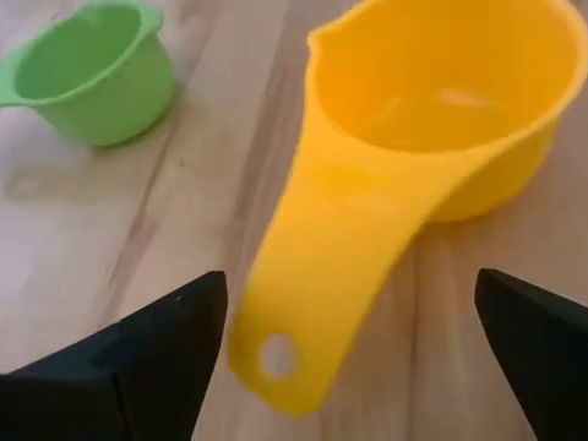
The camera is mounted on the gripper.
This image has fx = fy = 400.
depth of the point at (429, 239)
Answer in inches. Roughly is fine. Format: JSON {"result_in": 5}
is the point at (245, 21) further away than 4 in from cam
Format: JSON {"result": true}
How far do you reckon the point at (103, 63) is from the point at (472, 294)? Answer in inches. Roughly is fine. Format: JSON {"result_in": 8}
